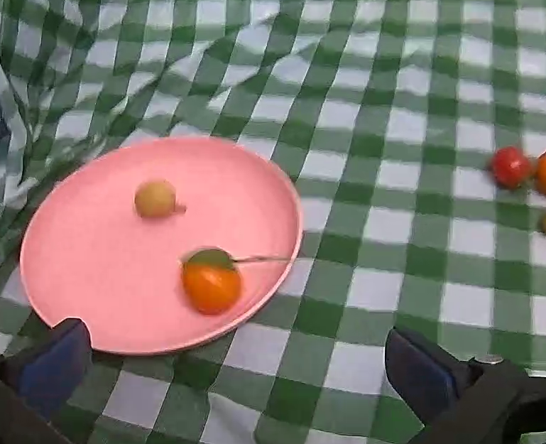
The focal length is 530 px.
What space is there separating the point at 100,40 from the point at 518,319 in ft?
1.68

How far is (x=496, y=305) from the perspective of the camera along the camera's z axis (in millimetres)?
321

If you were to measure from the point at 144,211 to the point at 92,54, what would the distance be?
269mm

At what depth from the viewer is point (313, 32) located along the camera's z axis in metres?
0.56

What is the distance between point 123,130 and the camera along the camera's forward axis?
1.563 ft

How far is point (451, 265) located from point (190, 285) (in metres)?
0.17

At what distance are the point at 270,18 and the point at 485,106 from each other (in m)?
0.26

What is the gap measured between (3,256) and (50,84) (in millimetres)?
246

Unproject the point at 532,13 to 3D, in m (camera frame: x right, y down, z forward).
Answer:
(0.286, -0.222, 0.497)

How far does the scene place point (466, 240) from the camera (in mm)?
362

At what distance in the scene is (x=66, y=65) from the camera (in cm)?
54.9

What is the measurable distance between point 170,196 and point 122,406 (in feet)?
0.52

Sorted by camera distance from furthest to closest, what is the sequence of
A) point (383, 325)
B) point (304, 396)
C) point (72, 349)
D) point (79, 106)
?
1. point (79, 106)
2. point (383, 325)
3. point (304, 396)
4. point (72, 349)

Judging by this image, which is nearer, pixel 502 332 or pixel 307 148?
pixel 502 332

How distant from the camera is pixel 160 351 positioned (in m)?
0.30

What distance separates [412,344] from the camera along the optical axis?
0.13 meters

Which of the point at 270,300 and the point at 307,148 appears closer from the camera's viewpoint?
the point at 270,300

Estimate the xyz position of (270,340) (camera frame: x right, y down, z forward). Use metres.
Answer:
(-0.001, 0.073, 0.322)

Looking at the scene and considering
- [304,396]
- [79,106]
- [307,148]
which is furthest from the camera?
[79,106]

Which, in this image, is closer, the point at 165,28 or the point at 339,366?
the point at 339,366

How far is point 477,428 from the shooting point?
71 millimetres

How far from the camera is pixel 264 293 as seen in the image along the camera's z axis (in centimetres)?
32.0

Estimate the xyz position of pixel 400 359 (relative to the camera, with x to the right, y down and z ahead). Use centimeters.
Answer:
(3.3, 3.5, 13.0)
